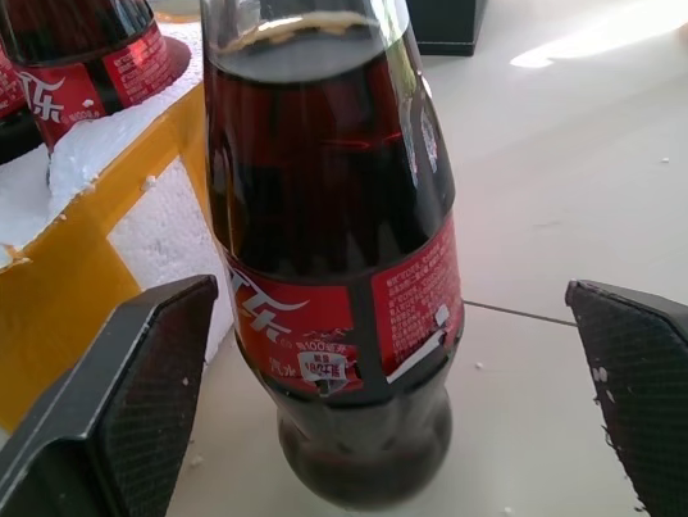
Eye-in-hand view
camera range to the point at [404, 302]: 10 centimetres
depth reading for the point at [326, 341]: 10 centimetres
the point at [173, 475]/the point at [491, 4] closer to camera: The point at [173, 475]
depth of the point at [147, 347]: 7 centimetres
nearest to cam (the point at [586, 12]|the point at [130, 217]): The point at [130, 217]
